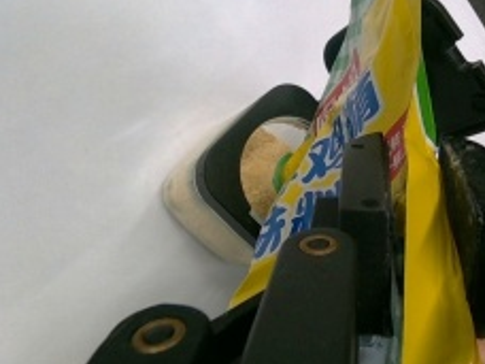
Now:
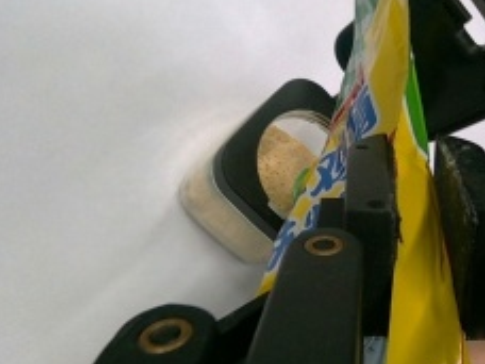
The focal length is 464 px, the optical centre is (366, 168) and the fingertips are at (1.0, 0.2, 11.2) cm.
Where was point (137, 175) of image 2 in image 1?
[118, 173]
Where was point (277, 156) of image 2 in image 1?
[261, 161]
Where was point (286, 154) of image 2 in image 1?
[269, 158]
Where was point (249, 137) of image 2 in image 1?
[234, 142]
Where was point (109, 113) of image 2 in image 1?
[91, 109]
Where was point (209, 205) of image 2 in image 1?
[191, 207]
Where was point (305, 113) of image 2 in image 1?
[291, 120]
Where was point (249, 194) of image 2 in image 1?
[231, 203]
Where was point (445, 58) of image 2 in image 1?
[435, 72]
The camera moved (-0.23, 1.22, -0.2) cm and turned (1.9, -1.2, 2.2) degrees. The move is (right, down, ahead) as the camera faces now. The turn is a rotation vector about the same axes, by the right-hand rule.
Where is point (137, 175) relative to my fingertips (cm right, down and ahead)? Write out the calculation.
Match in image 1: (118, 173)
Lens distortion: small
With the camera's turn undone = (118, 173) rotated by (-1.9, 1.2, -2.2) degrees = (131, 198)
Disparity in y = 198 - 175 = 23 px
Pixels from centre = 198 - 168 = 30 px
Depth = (focal length × move down - pixels from centre × move ahead) / disparity = (464 × 1.22 - 30 × (-0.2)) / 23 = (566.08 - (-6)) / 23 = 572.08 / 23 = 24.9 cm
Right of the camera = (x - centre x) × depth / focal length = (137 - 366) × 24.9 / 464 = -12.3 cm
Down from the camera = (y - centre y) × depth / focal length = (175 - 168) × 24.9 / 464 = 0.4 cm
From the fingertips = (right, down, depth) - fingertips = (-12.3, 0.4, 24.9) - (1.0, 0.2, 11.2) = (-13.3, 0.2, 13.7) cm
Between the fingers? no
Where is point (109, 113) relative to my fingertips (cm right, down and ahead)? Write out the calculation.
Match in image 1: (91, 109)
Lens distortion: small
With the camera's turn undone = (91, 109) rotated by (-1.9, 1.2, -2.2) degrees = (103, 135)
Disparity in y = 135 - 113 = 22 px
Pixels from centre = 135 - 168 = -33 px
Depth = (focal length × move down - pixels from centre × move ahead) / disparity = (464 × 1.22 - (-33) × (-0.2)) / 22 = (566.08 - 6.6) / 22 = 559.48 / 22 = 25.4 cm
Right of the camera = (x - centre x) × depth / focal length = (109 - 366) × 25.4 / 464 = -14.1 cm
Down from the camera = (y - centre y) × depth / focal length = (113 - 168) × 25.4 / 464 = -3.0 cm
From the fingertips = (right, down, depth) - fingertips = (-14.1, -3.0, 25.4) - (1.0, 0.2, 11.2) = (-15.1, -3.2, 14.2) cm
Between the fingers? no
